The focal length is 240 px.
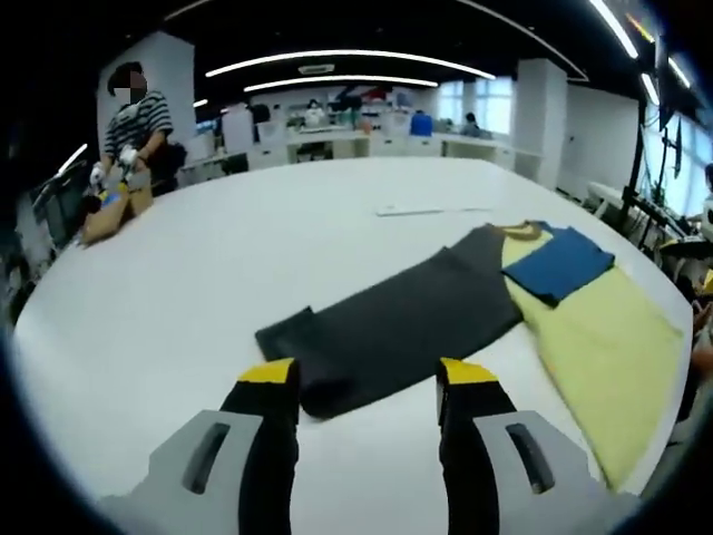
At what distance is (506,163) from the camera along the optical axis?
8.200ft

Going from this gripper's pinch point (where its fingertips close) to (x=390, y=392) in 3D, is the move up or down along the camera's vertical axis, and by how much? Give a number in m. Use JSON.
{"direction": "down", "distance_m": 0.046}

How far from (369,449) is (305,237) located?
0.30 m

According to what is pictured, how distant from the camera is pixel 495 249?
1.032ft

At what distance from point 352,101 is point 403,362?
6.07 metres

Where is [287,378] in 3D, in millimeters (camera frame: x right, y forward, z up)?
(-34, 89, -49)

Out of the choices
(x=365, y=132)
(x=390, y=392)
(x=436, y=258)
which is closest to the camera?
(x=390, y=392)

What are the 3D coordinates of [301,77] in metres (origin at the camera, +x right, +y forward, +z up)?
(-1.516, 4.107, 4.351)

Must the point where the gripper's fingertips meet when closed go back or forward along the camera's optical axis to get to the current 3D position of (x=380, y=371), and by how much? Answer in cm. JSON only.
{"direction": "forward", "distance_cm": 4.8}

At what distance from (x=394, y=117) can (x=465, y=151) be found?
1.39m

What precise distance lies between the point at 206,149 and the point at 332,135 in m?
1.32

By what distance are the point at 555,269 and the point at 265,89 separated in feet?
20.50

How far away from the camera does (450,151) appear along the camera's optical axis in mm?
3218

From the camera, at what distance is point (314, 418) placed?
14.0 centimetres

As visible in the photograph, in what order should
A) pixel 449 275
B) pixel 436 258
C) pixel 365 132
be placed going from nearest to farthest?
pixel 449 275
pixel 436 258
pixel 365 132

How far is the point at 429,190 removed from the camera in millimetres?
549

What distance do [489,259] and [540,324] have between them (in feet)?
0.41

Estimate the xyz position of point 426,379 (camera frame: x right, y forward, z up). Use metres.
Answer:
(0.047, 0.165, -0.090)

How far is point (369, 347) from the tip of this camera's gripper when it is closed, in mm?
72

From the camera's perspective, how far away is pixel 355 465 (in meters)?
0.11

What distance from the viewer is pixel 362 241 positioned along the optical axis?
346 mm

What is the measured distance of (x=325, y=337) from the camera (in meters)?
0.20

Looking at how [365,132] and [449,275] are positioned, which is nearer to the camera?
[449,275]

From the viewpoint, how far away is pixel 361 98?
15.527 feet

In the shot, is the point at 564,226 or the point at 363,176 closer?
the point at 564,226

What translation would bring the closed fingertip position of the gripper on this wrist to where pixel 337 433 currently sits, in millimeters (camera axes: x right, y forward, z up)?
(-17, 7, -66)

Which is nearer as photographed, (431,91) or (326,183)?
(326,183)
